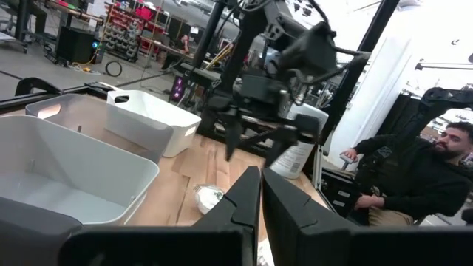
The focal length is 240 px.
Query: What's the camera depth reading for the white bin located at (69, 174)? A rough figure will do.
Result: about 379 millimeters
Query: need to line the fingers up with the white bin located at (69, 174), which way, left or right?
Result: left
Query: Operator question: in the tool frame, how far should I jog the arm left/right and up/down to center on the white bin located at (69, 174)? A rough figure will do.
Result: 281 millimeters left, 133 millimeters down
